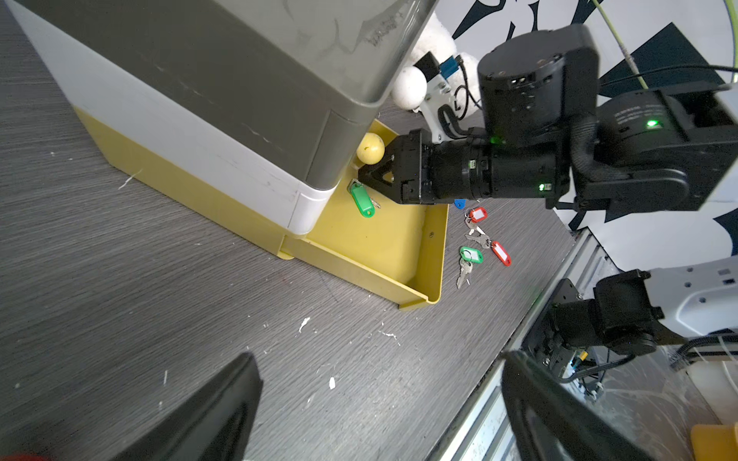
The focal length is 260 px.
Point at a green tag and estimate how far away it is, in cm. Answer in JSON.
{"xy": [367, 204], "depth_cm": 34.8}
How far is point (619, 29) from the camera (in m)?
0.488
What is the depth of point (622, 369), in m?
0.472
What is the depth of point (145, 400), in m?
0.196
